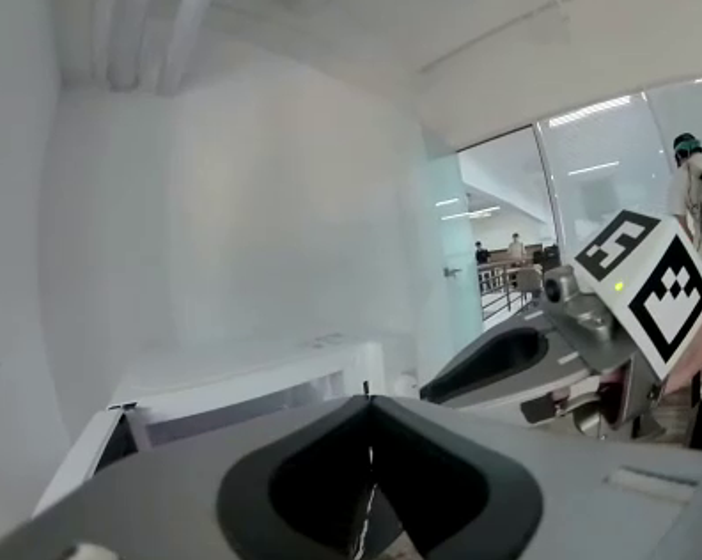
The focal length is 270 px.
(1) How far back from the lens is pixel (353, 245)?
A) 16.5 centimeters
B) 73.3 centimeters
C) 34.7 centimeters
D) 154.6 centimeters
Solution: D) 154.6 centimeters
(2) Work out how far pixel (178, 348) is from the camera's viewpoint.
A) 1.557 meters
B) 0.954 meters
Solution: B) 0.954 meters
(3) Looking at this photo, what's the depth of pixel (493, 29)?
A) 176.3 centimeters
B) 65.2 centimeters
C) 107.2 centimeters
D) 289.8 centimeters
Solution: A) 176.3 centimeters
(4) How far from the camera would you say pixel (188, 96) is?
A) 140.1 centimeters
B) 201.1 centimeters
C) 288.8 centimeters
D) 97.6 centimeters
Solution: D) 97.6 centimeters
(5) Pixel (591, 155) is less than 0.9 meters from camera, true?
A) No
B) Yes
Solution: A) No
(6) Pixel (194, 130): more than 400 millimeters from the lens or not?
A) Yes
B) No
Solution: A) Yes
